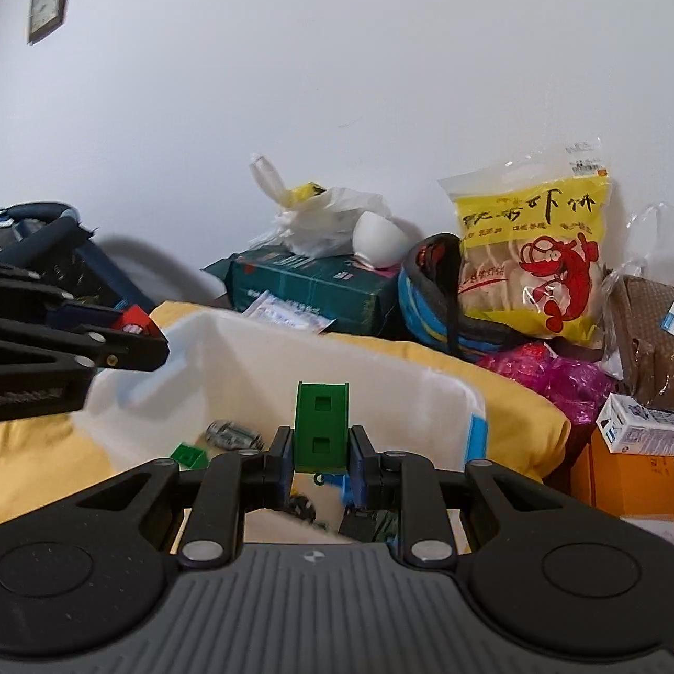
> From the viewpoint of someone looking back toward the camera, is the yellow cloth at (x=23, y=464) on their left or right?
[A] left
[B] right
[B]
> If this photo were cropped to just its left half, would most of the yellow cloth at (x=23, y=464) survive the crop?
[A] no
[B] yes
[B]
